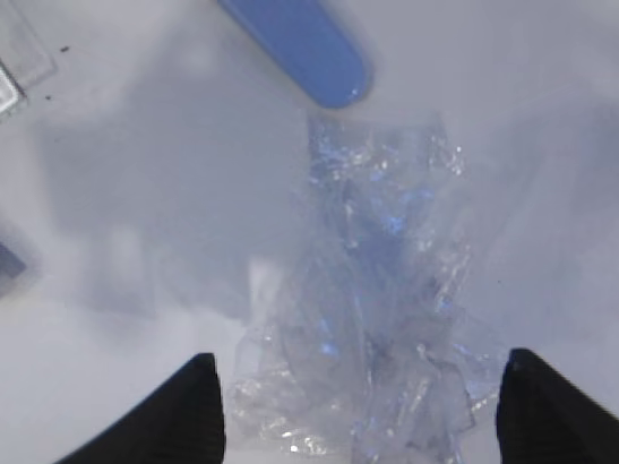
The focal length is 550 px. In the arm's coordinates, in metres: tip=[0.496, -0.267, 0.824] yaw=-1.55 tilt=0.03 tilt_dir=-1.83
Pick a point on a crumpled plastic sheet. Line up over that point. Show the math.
Crumpled plastic sheet: pixel (372, 341)
Where the gripper would land: (353, 292)
Error right in the picture ≈ 0.006 m
Error up in the picture ≈ -0.015 m
Picture right, in the arm's axes = (cos(yaw), sin(yaw)) = (cos(-1.55), sin(-1.55)) = (0.021, -1.000)
Picture up, in the arm's axes = (-sin(yaw), cos(yaw)) = (1.000, 0.021)
Move = error right * picture right + error up * picture up = 0.006 * (0.021, -1.000) + (-0.015) * (1.000, 0.021) = (-0.015, -0.006) m
Goal = tip + move = (0.496, -0.267) + (-0.015, -0.006) = (0.481, -0.273) m
Length of the move = sqrt((-0.015)^2 + (-0.006)^2) = 0.016 m
Lined up before the move (within 0.02 m)? 0.016 < 0.02, so yes
